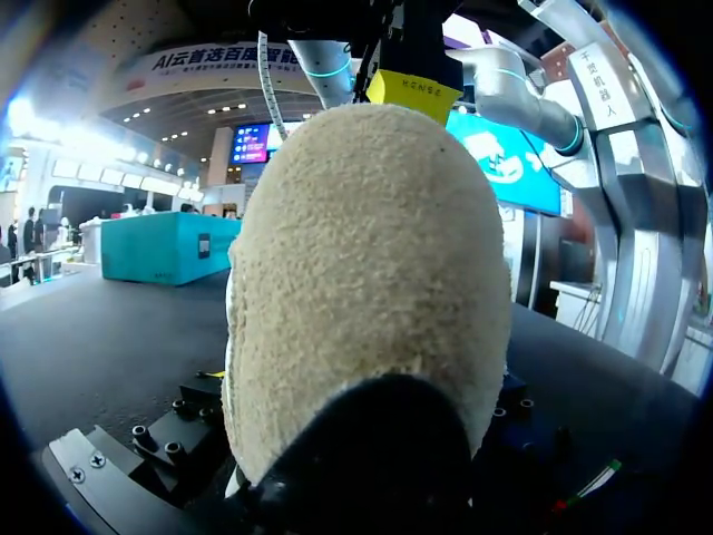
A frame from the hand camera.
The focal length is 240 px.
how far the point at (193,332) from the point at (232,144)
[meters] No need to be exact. ~5.56 m
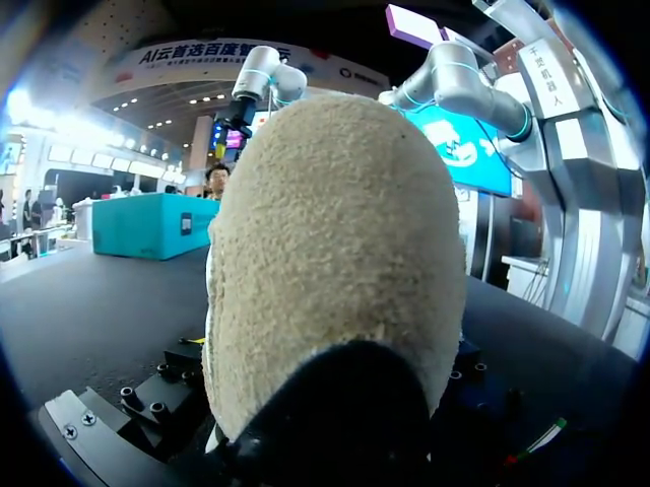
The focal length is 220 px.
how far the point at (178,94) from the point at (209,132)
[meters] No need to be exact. ~1.79 m
